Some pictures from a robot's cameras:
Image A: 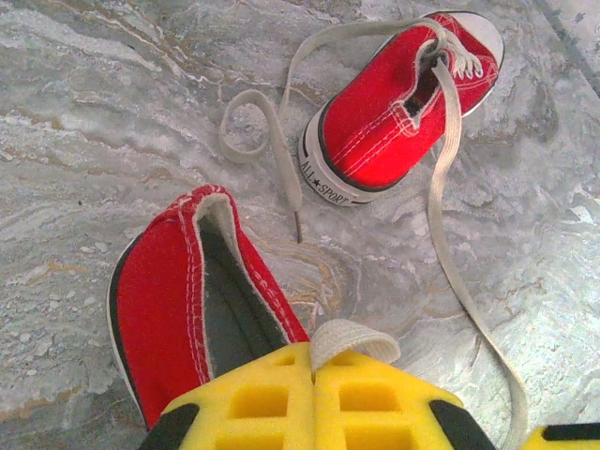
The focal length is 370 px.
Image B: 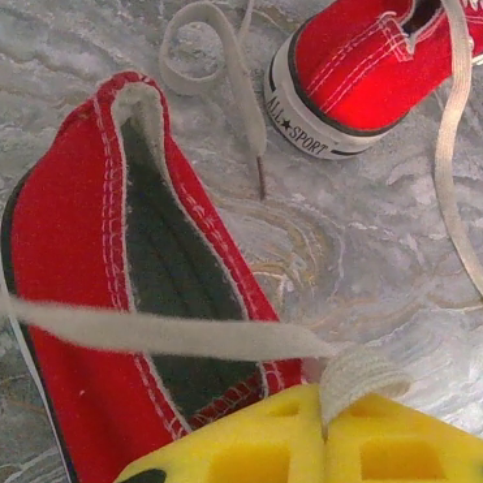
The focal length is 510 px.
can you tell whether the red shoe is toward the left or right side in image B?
Right
